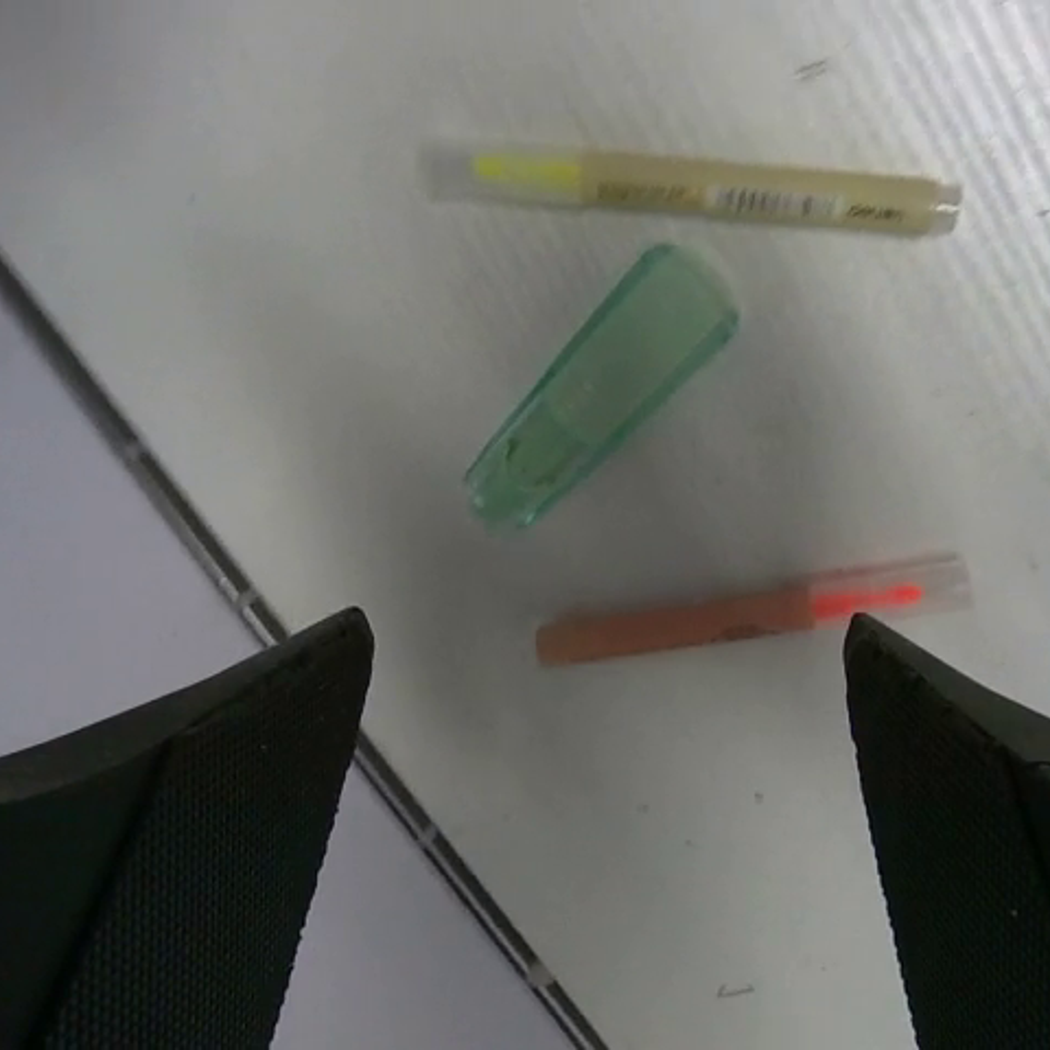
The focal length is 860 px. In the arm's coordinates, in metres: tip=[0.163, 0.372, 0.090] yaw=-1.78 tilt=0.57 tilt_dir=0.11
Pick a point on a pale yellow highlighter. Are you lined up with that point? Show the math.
Pale yellow highlighter: at (915, 206)
Where the gripper would land: (676, 504)
Gap right in the picture ~ 0.050 m
Gap up in the picture ~ 0.072 m
Picture right, in the arm's axes = (cos(yaw), sin(yaw)) = (cos(-1.78), sin(-1.78)) = (-0.208, -0.978)
Picture up, in the arm's axes = (-sin(yaw), cos(yaw)) = (0.978, -0.208)
Move = gap right * picture right + gap up * picture up = 0.050 * (-0.208, -0.978) + 0.072 * (0.978, -0.208) = (0.060, -0.064) m
Goal = tip + move = (0.163, 0.372) + (0.060, -0.064) = (0.223, 0.308) m
Length of the move = sqrt(0.060**2 + (-0.064)**2) = 0.088 m
Lined up (within 0.02 m)? 0.088 >= 0.02, so no
